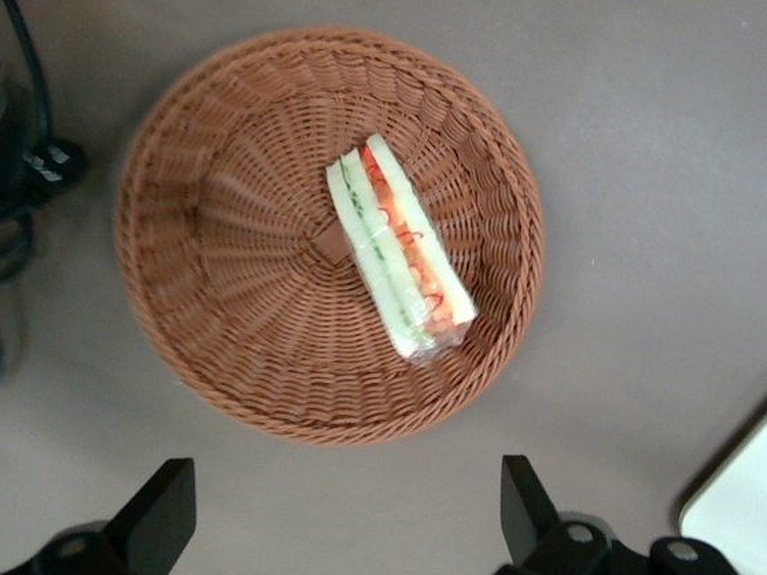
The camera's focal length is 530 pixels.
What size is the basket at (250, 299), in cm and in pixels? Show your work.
Actual size ≈ 28.7 cm
Opposite edges: (117, 236), (542, 236)
Apparent size = 542 - 117 = 425 px
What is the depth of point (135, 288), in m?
0.367
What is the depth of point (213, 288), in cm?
41.0
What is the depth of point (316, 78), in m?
0.358
